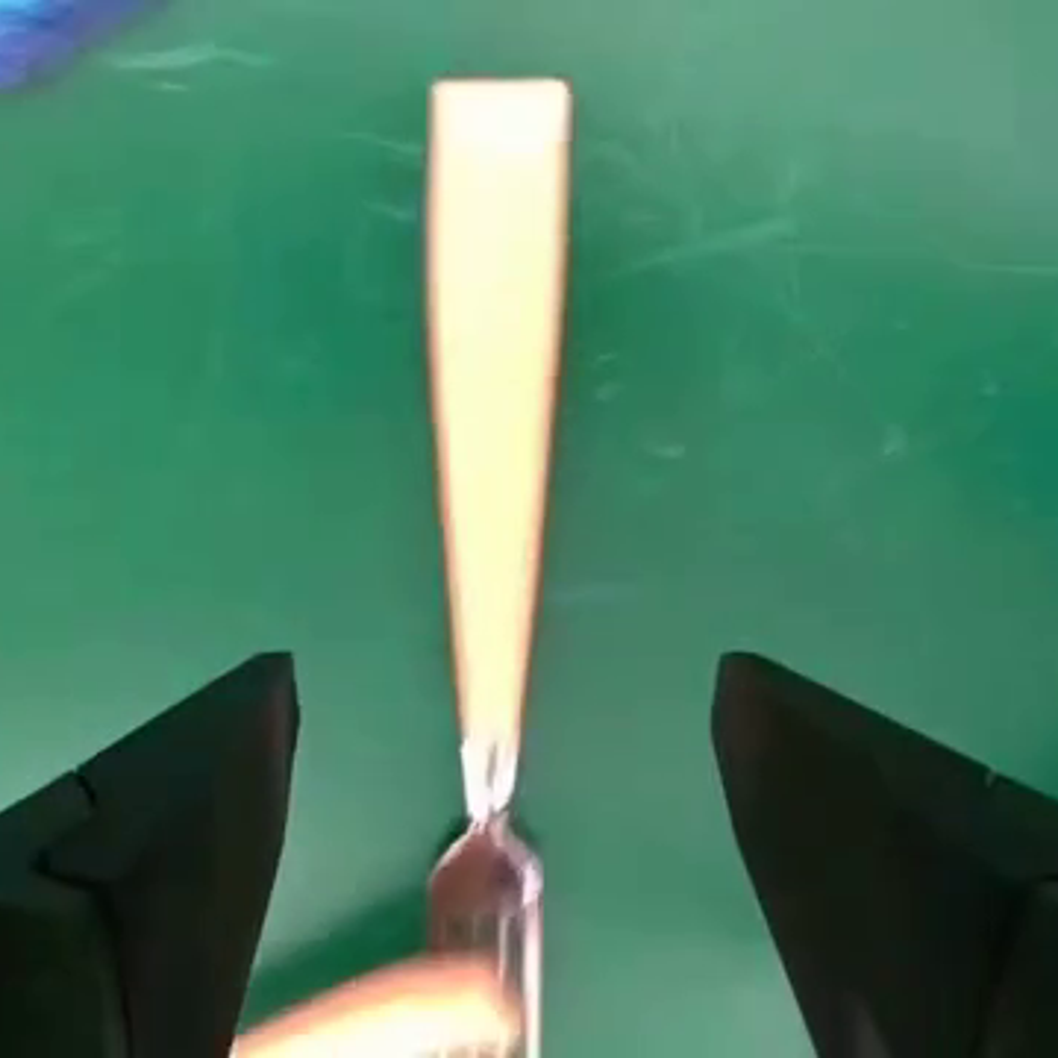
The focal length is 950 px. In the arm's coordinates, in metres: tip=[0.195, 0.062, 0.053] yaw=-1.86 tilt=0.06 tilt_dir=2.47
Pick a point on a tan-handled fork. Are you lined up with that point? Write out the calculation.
Tan-handled fork: at (498, 386)
Where the gripper would land: (483, 508)
Error right in the image ≈ 0.002 m
Error up in the image ≈ 0.021 m
Image right, in the arm's axes = (cos(yaw), sin(yaw)) = (cos(-1.86), sin(-1.86)) = (-0.285, -0.958)
Image up, in the arm's axes = (-sin(yaw), cos(yaw)) = (0.958, -0.285)
Move = error right × image right + error up × image up = 0.002 × (-0.285, -0.958) + 0.021 × (0.958, -0.285) = (0.020, -0.008) m
New position = tip + move = (0.195, 0.062) + (0.020, -0.008) = (0.215, 0.054) m
Distance to move = √(0.020² + (-0.008)²) = 0.022 m
Lined up (within 0.02 m)? 0.022 ≥ 0.02, so no
